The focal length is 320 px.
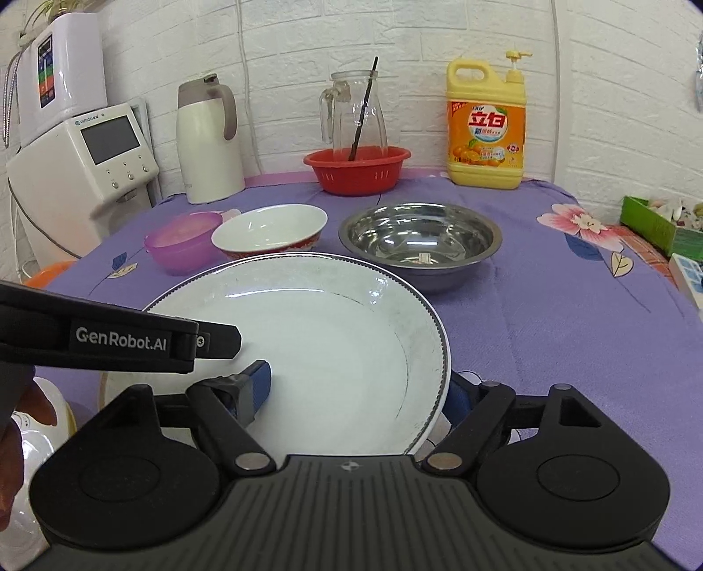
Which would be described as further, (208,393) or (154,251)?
(154,251)

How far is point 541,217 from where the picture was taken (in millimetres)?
414

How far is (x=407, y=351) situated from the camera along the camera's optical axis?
144 millimetres

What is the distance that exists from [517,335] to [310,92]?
23.98 inches

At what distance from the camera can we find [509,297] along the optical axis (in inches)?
10.28

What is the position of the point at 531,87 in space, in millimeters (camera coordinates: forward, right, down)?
(509, 372, -410)

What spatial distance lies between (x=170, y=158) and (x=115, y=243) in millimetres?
341

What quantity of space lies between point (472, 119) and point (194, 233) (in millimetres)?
476

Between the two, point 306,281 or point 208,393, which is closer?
point 208,393

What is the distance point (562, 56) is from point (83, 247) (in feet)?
3.81

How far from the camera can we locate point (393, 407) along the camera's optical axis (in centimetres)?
12.6

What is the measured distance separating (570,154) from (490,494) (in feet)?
2.52

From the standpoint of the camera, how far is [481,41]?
47.8 cm

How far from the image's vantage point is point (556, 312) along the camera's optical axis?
9.26 inches

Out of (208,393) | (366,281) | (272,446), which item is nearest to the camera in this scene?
(208,393)

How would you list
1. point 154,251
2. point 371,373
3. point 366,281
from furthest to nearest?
point 154,251
point 366,281
point 371,373

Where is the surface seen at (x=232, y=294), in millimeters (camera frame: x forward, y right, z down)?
(186, -71, 5)

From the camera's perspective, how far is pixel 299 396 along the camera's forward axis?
138 mm

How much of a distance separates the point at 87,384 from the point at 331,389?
0.22 meters

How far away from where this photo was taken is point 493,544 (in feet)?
0.11

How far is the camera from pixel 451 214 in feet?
1.04

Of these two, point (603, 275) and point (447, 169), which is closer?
point (603, 275)

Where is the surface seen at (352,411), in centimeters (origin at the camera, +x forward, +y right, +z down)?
(13.0, 0.0, 5.2)
